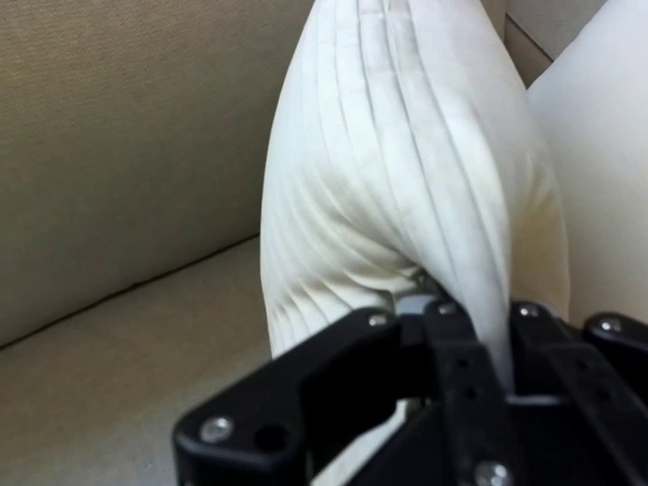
Which is nearer to the camera, would you say: point (414, 462) or point (561, 100)?
point (414, 462)
How far from the camera would you say point (53, 113) is, in centimetres?
38.1 centimetres
Work out how far point (197, 291) is from the camera's viewpoint. [centimetres]
52.5 centimetres
Need to know if point (617, 320) is further from the camera than point (642, 464).
yes
i need the depth for point (412, 179)
[centimetres]
13.3 centimetres
Report the point-to-point distance between point (414, 462) and point (412, 179). [centimetres]
7.5 centimetres
In the actual world, point (617, 320) is how far from point (53, 113), in centimetres?
39.5 centimetres
